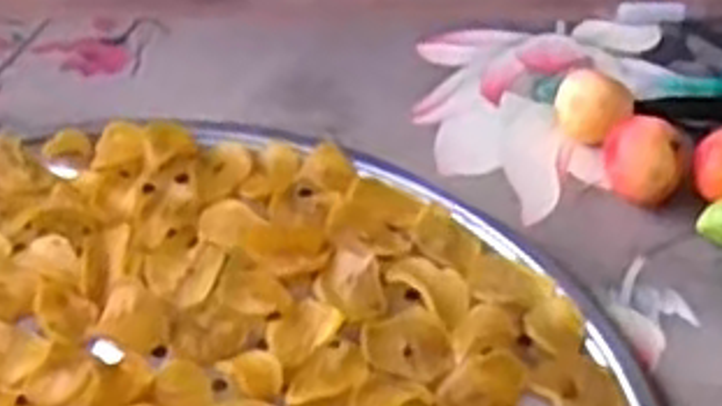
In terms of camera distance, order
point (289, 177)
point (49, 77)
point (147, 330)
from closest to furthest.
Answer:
point (147, 330) < point (289, 177) < point (49, 77)

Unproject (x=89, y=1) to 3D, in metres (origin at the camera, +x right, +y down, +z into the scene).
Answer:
(-0.167, -0.125, 0.827)

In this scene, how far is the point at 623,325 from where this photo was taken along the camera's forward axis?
0.587 metres

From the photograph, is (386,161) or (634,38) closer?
(386,161)

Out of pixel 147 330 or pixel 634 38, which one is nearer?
pixel 147 330

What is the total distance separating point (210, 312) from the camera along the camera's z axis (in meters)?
0.597

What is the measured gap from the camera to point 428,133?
713 millimetres

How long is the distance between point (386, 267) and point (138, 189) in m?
0.144

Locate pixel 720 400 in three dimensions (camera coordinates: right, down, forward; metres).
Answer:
(0.156, 0.085, 0.551)

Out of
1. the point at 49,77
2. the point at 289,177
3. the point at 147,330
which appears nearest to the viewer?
the point at 147,330

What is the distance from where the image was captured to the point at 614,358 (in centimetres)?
56.8

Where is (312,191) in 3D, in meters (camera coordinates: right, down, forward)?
(-0.024, -0.006, 0.659)

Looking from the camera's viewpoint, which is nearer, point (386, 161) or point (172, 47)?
point (386, 161)

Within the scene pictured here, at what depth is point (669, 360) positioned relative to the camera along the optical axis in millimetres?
570

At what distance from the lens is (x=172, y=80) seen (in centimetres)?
75.7

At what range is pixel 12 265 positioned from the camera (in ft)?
2.070

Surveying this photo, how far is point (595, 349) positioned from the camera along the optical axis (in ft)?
1.873

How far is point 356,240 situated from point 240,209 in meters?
0.064

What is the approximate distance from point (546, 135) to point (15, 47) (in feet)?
1.061

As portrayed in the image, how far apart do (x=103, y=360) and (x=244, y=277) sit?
77mm

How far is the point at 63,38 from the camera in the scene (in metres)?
0.796

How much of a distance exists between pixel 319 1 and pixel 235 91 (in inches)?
4.23

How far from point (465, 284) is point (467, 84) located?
0.584ft
